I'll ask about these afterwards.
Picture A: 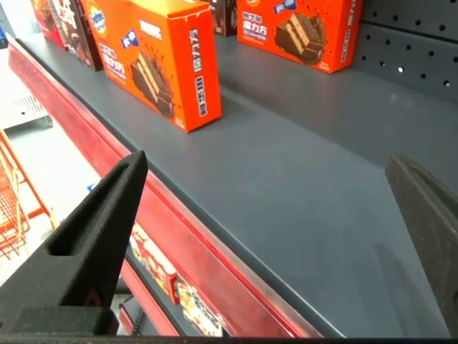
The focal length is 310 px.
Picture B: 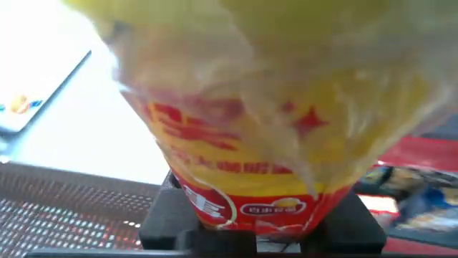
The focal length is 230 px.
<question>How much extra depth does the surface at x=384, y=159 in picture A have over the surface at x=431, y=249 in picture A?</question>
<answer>13.9 cm</answer>
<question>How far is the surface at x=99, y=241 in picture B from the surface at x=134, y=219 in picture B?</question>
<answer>5.5 cm</answer>
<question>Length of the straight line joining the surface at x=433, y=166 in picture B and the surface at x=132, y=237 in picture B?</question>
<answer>38.8 cm</answer>
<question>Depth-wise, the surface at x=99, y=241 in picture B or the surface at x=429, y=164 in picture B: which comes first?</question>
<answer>The surface at x=429, y=164 in picture B</answer>
